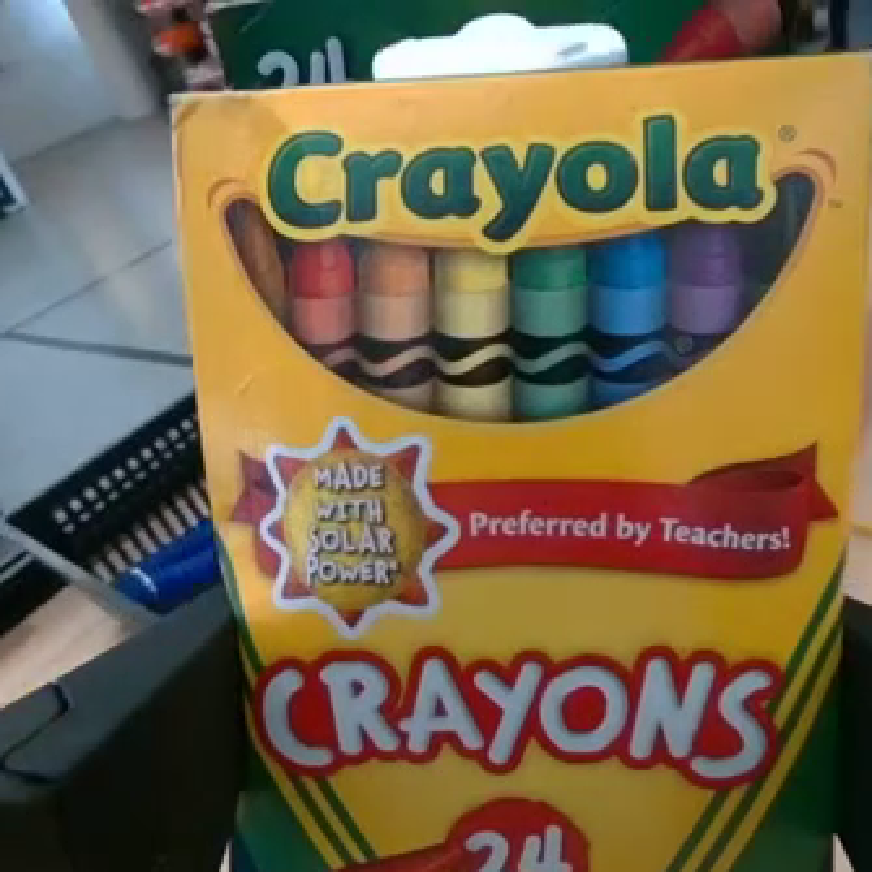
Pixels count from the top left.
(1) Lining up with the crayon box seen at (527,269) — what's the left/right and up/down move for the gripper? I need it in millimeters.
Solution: left by 3 millimeters / up by 47 millimeters
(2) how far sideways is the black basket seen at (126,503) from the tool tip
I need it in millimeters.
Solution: left by 142 millimeters
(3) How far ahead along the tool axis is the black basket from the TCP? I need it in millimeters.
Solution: about 221 millimeters
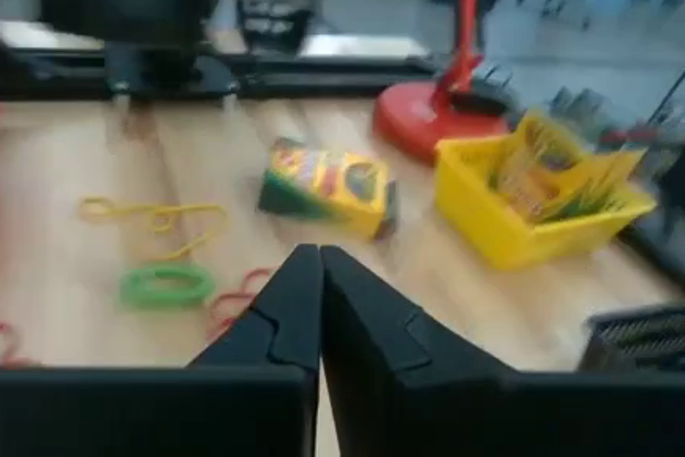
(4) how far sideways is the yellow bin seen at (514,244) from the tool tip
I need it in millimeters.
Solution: right by 165 millimeters
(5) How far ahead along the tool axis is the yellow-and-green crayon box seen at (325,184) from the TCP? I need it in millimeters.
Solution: about 284 millimeters
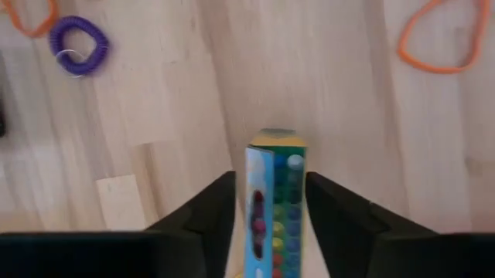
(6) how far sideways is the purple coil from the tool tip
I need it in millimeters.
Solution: left by 166 millimeters
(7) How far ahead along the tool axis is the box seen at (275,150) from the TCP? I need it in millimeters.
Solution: about 8 millimeters
